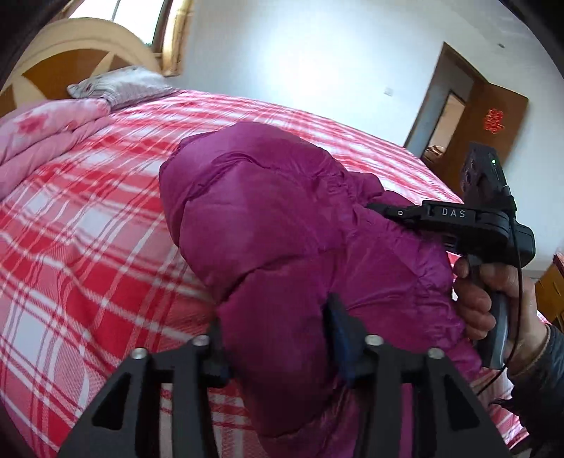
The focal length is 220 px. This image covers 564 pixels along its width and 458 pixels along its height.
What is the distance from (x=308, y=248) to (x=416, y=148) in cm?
476.9

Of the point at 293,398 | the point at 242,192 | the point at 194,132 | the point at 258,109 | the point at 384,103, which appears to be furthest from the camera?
the point at 384,103

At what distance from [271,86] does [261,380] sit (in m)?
2.29

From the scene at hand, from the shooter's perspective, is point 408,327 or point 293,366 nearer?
point 293,366

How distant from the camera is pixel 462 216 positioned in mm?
133

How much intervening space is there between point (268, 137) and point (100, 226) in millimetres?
204

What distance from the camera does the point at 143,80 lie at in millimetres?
656

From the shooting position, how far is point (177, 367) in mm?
58

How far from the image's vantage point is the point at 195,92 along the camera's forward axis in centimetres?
103.5

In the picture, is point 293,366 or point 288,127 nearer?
point 293,366

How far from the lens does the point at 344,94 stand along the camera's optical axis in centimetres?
176.1

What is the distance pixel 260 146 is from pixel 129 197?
0.674 ft

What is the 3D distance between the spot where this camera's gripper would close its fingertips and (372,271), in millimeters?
61

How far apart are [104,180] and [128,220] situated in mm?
123

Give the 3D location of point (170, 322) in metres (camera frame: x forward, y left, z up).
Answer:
(0.140, 0.086, -0.060)

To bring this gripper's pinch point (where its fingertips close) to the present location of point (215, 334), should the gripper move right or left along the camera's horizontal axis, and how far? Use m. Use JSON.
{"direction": "left", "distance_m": 0.028}

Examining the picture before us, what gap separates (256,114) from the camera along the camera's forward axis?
72.6 cm

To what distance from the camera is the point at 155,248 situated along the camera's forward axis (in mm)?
184

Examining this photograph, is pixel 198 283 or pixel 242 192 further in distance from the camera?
pixel 198 283

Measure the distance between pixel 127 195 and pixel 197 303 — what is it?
189 millimetres

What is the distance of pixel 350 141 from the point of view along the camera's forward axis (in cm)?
76.8

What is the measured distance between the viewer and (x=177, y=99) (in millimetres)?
785

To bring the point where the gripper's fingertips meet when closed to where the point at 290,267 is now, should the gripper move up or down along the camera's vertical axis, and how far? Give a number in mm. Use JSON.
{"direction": "up", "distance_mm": 24}

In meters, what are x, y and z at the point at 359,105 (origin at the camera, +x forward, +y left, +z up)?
(1.821, -0.769, 1.415)

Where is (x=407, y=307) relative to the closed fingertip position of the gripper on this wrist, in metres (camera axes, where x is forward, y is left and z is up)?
(0.002, -0.088, -0.012)

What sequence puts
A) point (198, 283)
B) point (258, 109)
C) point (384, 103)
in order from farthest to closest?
point (384, 103) → point (258, 109) → point (198, 283)

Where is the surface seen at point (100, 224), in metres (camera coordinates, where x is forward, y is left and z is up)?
(0.178, 0.206, 0.020)
